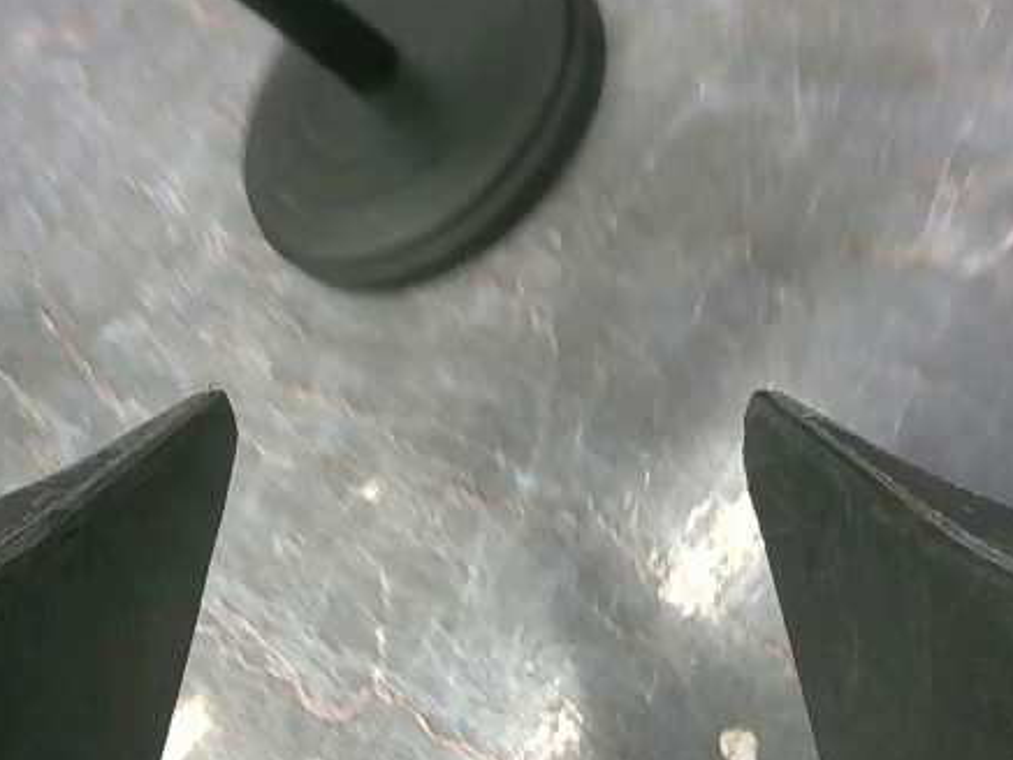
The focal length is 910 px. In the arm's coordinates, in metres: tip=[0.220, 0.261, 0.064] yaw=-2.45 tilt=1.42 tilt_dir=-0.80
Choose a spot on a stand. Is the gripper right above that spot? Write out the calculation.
Stand: at (425, 103)
Where the gripper would land: (602, 491)
Error right in the image ≈ -0.032 m
Error up in the image ≈ 0.101 m
Image right, in the arm's axes = (cos(yaw), sin(yaw)) = (cos(-2.45), sin(-2.45)) = (-0.770, -0.638)
Image up, in the arm's axes = (-sin(yaw), cos(yaw)) = (0.638, -0.770)
Move = error right · image right + error up · image up = -0.032 · (-0.770, -0.638) + 0.101 · (0.638, -0.770) = (0.089, -0.057) m
Target = tip + move = (0.220, 0.261) + (0.089, -0.057) = (0.309, 0.204) m
Distance to move = √(0.089² + (-0.057)²) = 0.106 m
Lined up (within 0.02 m)? 0.106 ≥ 0.02, so no
